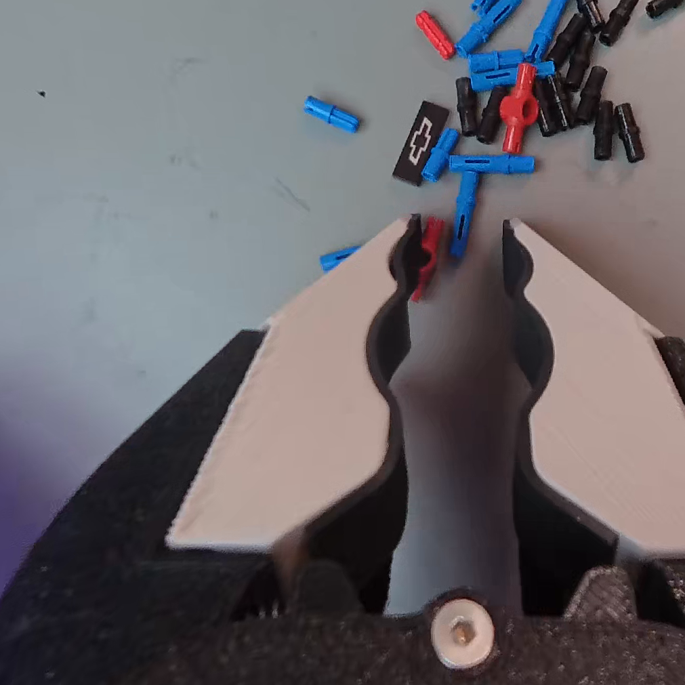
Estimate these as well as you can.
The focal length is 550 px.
distance from camera to the point at 520,139? Approximately 140 mm
distance from camera to the point at 250,572? Approximately 68 mm
distance from camera to the point at 552,113? Approximately 137 mm
